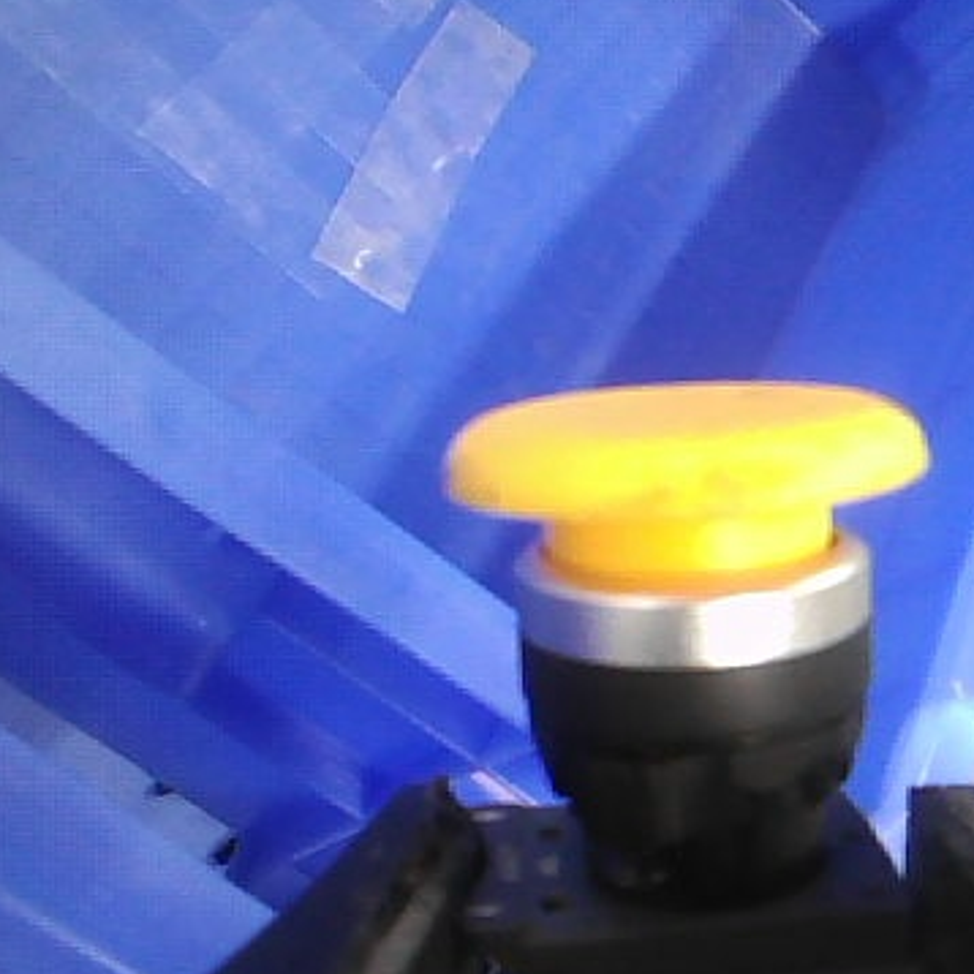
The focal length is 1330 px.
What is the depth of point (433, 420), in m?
0.393
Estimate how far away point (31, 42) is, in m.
0.356
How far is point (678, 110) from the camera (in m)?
0.497
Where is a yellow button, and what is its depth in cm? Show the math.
Location: (665, 485)
Endpoints: (453, 492), (913, 479)
Size in the image = √((913 − 453)² + (492 − 479)²) = 460 px
True size ≈ 3.5 cm
Distance = focal length × true size ÷ size in the image = 1330 × 3.5 ÷ 460 = 10.1 cm
